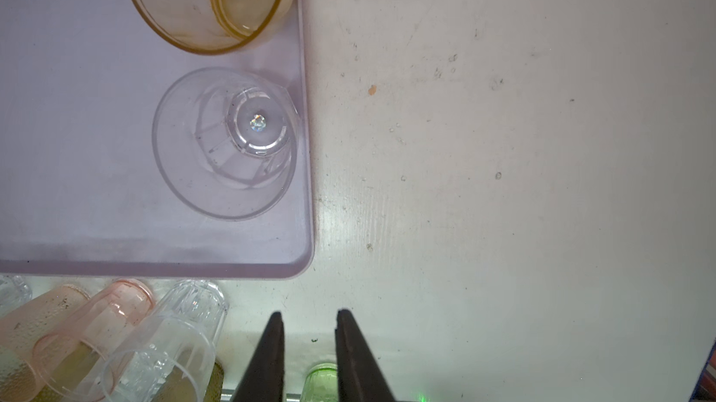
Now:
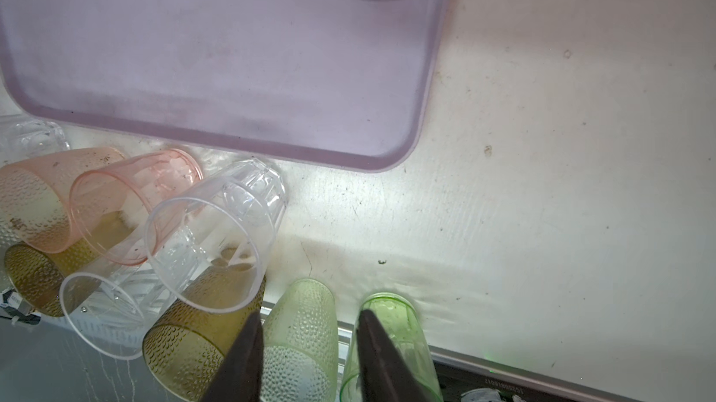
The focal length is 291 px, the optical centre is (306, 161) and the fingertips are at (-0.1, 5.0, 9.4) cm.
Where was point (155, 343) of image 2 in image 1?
out of view
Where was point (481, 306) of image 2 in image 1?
[397, 361]
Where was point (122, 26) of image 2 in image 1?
[64, 191]
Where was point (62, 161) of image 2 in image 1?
[23, 320]
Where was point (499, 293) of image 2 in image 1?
[407, 348]
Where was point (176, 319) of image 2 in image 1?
out of view
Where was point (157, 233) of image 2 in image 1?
[113, 373]
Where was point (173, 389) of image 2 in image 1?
out of view
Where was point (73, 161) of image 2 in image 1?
[33, 316]
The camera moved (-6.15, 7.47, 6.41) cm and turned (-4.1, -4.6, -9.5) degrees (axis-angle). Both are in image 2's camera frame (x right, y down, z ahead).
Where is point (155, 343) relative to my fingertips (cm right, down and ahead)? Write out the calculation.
Same point in image 1: out of view, so can't triangulate
Depth by eye ≈ 21.9 cm
Right of the camera ≈ -11.3 cm
Down from the camera ≈ 12.9 cm
From the fingertips = (right, down, depth) - fingertips = (-11.3, 12.9, 21.9) - (-0.1, 5.0, 9.4) = (-11.2, 7.9, 12.5) cm
Would the fingertips close on that exact spot? no
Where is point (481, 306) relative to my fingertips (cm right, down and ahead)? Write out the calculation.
Same point in image 1: (397, 361)
Lens distortion: small
With the camera's turn undone = (397, 361) rotated by (4.1, 4.6, 9.5) degrees = (386, 350)
Shift in x = 386 - 481 = -95 px
Pixels from centre = 386 - 306 = 80 px
Depth = (focal length × move right - pixels from centre × move ahead) / shift = (291 × (-6.15) - 80 × 6.41) / (-95) = (-1789.65 - 512.8) / (-95) = -2302.45 / (-95) = 24.2 cm
Right of the camera ≈ 14.7 cm
Down from the camera ≈ 11.3 cm
From the fingertips = (right, down, depth) - fingertips = (14.7, 11.3, 24.2) - (-0.1, 5.0, 9.4) = (14.8, 6.3, 14.8) cm
Would the fingertips close on that exact spot? no
